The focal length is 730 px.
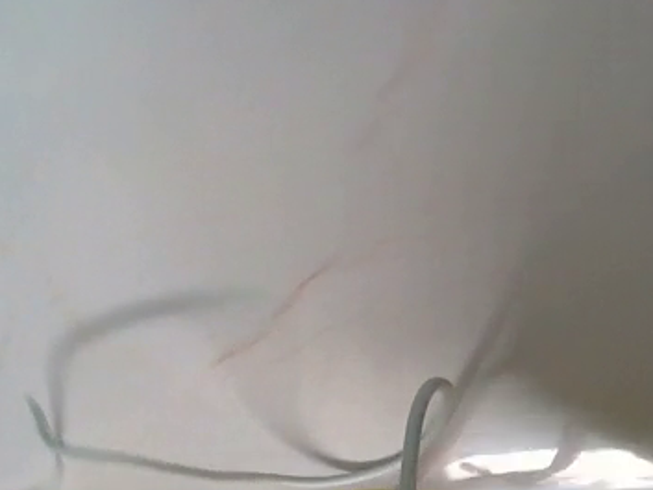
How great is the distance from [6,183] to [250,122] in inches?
2.56

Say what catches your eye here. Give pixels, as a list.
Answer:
- whitish wire [420,422]

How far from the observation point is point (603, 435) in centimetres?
9.7

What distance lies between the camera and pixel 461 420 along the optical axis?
0.359ft

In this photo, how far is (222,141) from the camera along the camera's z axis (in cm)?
11.9

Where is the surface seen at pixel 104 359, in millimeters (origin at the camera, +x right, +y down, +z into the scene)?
(-45, 24, 153)

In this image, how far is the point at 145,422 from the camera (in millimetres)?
152

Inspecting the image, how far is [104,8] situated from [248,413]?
7.4 centimetres

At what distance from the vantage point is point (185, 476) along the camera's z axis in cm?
15.0

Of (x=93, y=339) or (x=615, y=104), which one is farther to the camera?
(x=93, y=339)

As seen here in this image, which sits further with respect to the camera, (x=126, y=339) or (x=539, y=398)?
(x=126, y=339)

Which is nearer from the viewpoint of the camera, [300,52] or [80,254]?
[300,52]

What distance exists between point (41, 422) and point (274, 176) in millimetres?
96

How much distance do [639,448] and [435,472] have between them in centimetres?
3.4

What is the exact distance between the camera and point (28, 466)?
18.2 centimetres

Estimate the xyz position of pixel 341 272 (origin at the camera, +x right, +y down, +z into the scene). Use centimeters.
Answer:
(0.3, 0.4, 11.4)

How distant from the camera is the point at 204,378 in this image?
0.138 m

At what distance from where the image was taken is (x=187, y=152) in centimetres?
12.4
